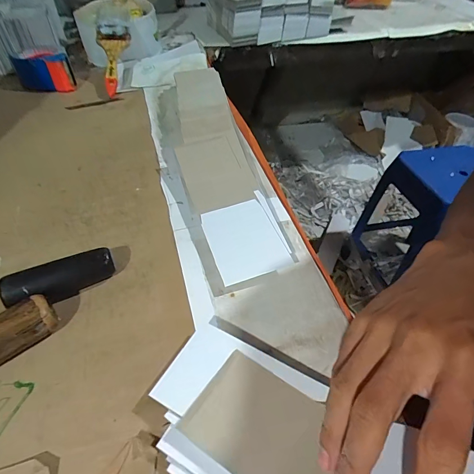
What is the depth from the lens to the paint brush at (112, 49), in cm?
69.8
